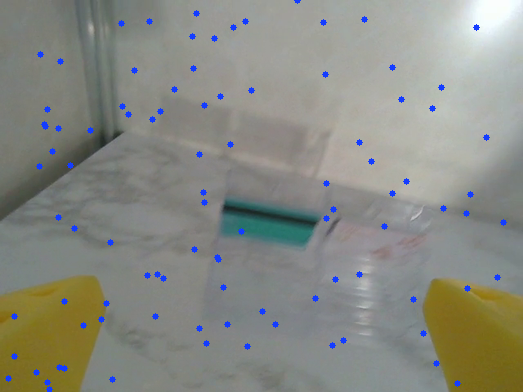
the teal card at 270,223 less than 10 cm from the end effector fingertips no
